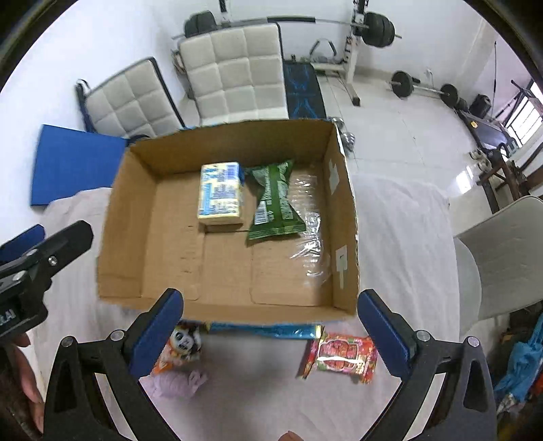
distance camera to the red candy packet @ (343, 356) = 23.8 cm
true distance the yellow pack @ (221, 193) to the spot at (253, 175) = 6.4 cm
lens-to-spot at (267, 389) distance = 23.8 cm
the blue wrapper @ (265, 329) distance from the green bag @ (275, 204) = 17.7 cm
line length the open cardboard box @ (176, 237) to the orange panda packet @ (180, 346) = 17.1 cm
